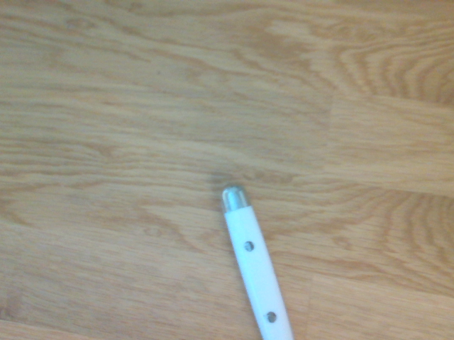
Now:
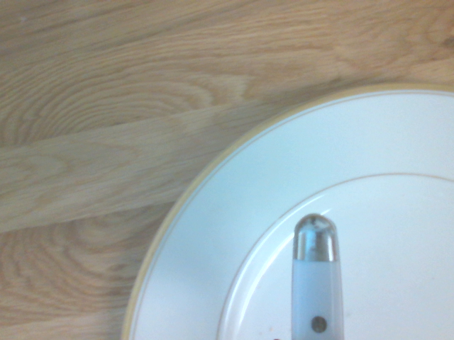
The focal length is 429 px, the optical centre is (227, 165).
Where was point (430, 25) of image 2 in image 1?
out of view
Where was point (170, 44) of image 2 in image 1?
out of view
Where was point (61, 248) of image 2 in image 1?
out of view
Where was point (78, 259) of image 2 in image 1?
out of view
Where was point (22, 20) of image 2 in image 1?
out of view
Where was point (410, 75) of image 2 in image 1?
out of view
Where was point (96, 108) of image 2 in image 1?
out of view
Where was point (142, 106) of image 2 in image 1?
out of view
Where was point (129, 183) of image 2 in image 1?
out of view
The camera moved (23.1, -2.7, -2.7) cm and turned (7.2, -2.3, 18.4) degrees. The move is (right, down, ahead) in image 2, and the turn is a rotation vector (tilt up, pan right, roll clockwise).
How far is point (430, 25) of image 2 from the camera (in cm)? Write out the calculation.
Match in image 1: out of view, so can't triangulate
Depth ≈ 24.8 cm
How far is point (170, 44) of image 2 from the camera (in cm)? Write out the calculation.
Match in image 1: out of view, so can't triangulate
Depth ≈ 26.7 cm
